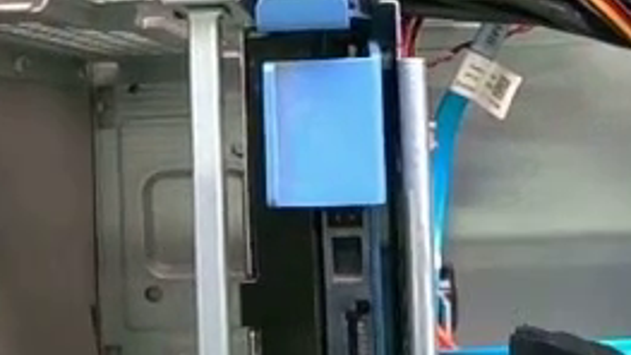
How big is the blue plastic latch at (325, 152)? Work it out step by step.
True size ≈ 2.6 cm
Edges: (322, 60), (327, 206)
Size in pixels = sqrt((327 - 322)^2 + (206 - 60)^2) = 146 px
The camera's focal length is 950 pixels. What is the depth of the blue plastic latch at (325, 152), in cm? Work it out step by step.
Depth = focal length * true size / size in pixels = 950 * 2.6 / 146 = 16.9 cm
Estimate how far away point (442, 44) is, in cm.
28.3
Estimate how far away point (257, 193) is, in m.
0.174
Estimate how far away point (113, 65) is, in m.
0.325
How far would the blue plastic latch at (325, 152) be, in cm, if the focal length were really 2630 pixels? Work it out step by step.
Depth = focal length * true size / size in pixels = 2630 * 2.6 / 146 = 46.8 cm
